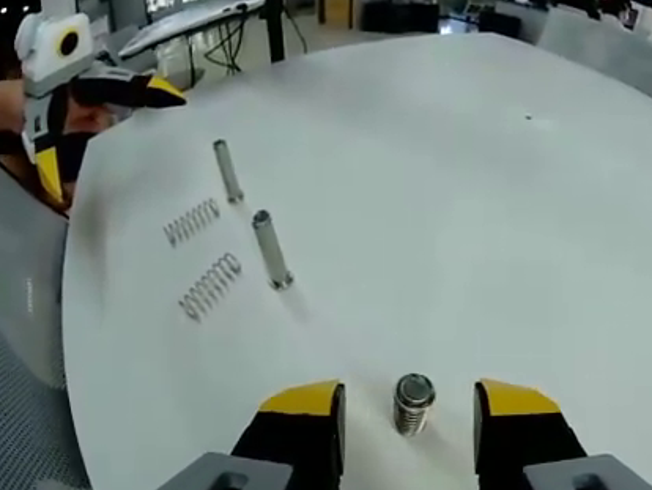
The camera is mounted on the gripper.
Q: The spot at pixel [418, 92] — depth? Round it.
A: 45cm
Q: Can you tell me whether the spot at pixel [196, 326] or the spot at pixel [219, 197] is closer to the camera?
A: the spot at pixel [196, 326]
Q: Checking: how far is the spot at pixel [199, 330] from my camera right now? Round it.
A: 21cm
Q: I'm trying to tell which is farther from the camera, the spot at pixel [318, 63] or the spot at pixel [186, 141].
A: the spot at pixel [318, 63]
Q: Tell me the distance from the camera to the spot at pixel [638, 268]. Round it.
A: 18cm
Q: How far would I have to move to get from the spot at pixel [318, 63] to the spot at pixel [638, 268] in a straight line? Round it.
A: 63cm
